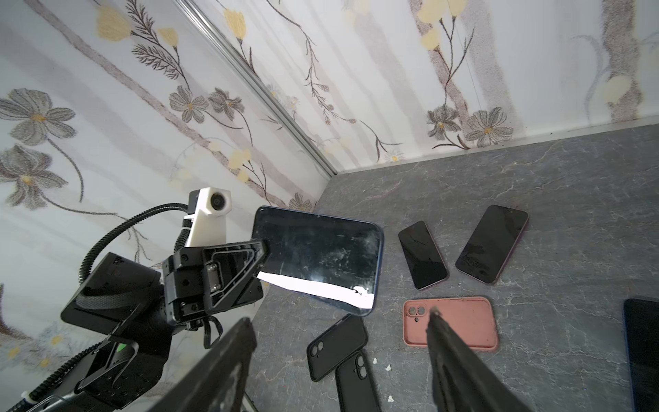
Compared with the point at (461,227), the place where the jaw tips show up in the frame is lower.
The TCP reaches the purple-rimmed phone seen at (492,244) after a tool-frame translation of 11.2 inches to the right, 6.9 inches down and 11.0 inches forward.
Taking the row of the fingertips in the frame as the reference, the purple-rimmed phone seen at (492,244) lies above it.
